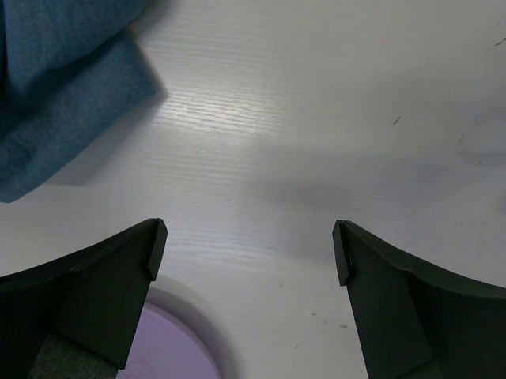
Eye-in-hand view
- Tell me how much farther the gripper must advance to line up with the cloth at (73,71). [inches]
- Around 5.0in to go.
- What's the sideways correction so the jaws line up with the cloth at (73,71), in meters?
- Looks like 0.131m to the left.
